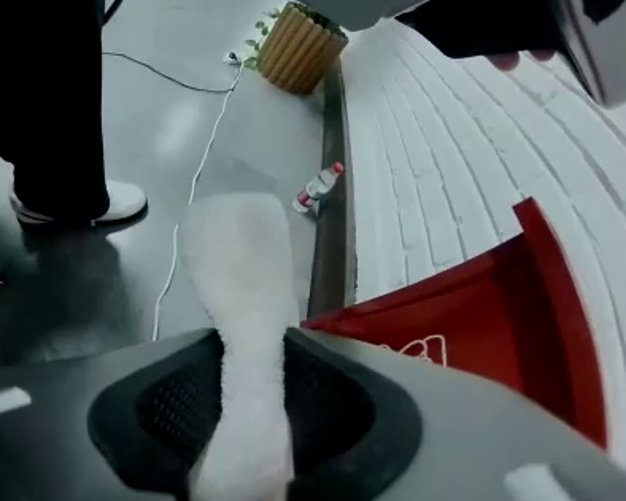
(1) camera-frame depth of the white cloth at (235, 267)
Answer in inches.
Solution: Roughly 3.9 in from the viewpoint.
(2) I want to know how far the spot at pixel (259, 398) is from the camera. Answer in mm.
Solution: Around 89 mm.
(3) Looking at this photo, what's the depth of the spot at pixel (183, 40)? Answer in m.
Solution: Depth: 0.809 m.
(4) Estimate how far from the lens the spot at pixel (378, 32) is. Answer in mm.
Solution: Around 998 mm.
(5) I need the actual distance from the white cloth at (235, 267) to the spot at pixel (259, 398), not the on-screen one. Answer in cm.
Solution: About 5.4 cm.
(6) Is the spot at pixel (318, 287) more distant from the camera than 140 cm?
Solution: No
